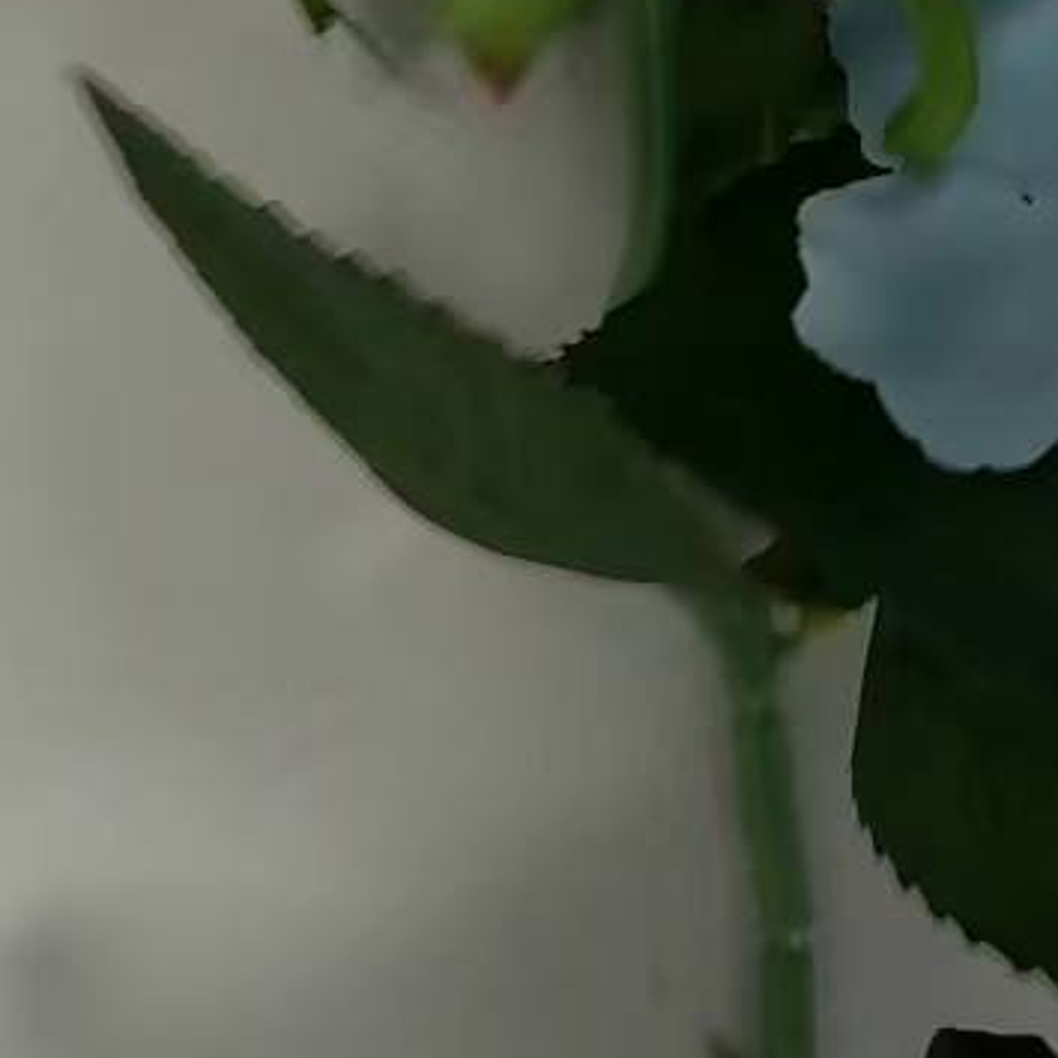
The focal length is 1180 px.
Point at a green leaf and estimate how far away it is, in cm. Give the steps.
Location: (473, 404)
Opposite edges: (343, 441), (429, 305)
Size in the image = sqrt((429 - 343)^2 + (441 - 305)^2) = 161 px
Physical size ≈ 1.8 cm
Distance = focal length * physical size / size in the image = 1180 * 1.8 / 161 = 13.2 cm
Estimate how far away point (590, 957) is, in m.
0.141
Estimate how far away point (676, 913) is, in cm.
14.1
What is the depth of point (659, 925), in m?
0.141
